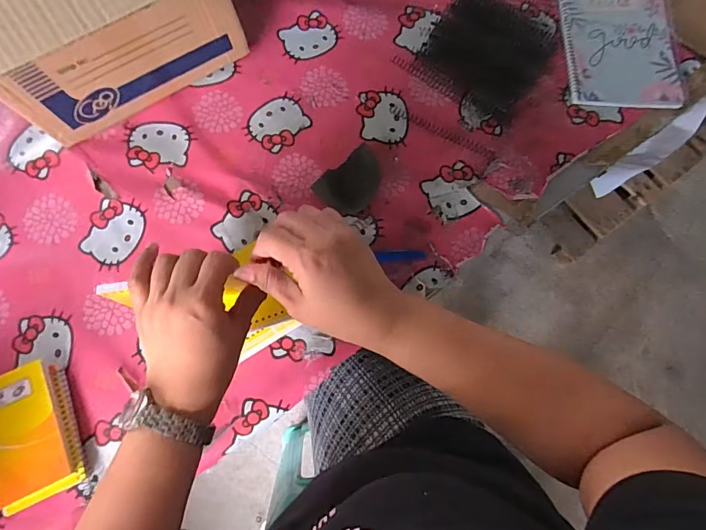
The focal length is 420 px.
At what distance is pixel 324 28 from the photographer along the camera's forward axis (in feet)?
2.007

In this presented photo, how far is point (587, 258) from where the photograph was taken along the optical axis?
1173 millimetres

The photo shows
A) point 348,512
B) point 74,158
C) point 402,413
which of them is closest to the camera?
point 348,512

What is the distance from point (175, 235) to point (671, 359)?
4.178 feet

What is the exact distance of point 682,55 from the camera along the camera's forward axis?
58.3 centimetres

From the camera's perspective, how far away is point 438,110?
0.579 m

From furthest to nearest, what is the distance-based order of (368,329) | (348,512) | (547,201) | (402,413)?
(547,201) → (402,413) → (368,329) → (348,512)

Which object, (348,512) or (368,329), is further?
(368,329)

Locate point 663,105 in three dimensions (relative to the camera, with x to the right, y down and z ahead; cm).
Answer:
(42.9, -22.0, 56.0)

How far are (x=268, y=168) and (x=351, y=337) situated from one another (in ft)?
1.033

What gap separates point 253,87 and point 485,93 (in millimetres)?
326

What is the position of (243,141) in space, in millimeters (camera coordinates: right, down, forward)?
(-148, -168, 569)

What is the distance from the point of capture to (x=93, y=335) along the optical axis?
0.507 meters

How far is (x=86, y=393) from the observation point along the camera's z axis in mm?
489

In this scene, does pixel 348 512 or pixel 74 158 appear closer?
pixel 348 512

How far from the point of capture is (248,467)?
3.702 ft

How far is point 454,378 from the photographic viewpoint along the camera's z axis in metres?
0.325

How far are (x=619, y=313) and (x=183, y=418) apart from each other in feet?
4.064

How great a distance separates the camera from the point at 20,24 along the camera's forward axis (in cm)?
31.6

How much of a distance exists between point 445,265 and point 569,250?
83.6 centimetres

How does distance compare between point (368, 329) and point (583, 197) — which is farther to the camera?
point (583, 197)

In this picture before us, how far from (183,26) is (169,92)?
0.100 meters

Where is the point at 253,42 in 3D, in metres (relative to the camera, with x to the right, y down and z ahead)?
(-0.144, -0.325, 0.606)
